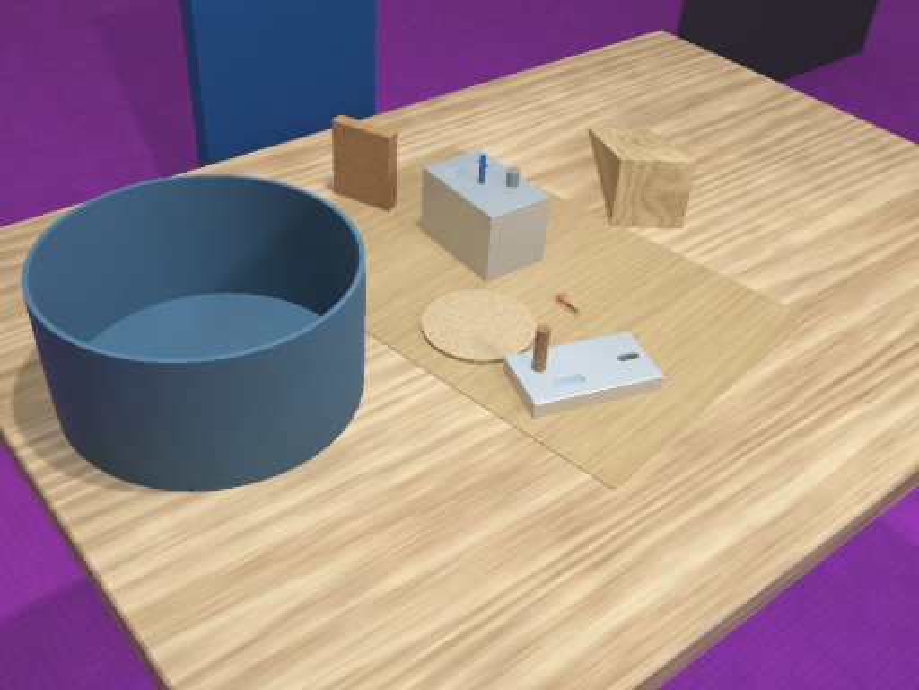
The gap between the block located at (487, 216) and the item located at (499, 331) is 1.7 centimetres.
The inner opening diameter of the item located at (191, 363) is 21.8 centimetres.
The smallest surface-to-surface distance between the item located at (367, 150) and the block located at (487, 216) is 4.3 centimetres.
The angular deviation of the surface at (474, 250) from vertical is 0 deg.
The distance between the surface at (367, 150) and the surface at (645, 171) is 25.3 centimetres.
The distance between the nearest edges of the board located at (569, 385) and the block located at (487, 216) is 11.3 centimetres.
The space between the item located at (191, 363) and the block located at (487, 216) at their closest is 13.7 centimetres.
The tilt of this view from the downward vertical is 52 deg.
